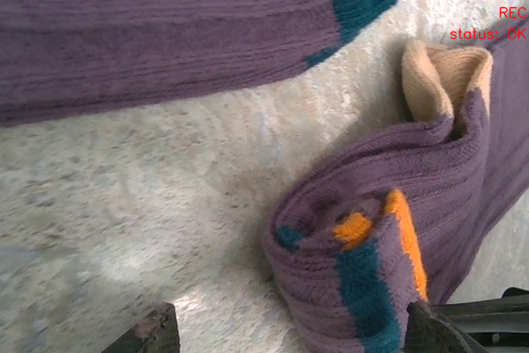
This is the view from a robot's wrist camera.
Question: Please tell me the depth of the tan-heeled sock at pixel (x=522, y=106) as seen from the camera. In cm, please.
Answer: 22.1

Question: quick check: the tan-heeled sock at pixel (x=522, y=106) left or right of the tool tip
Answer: right

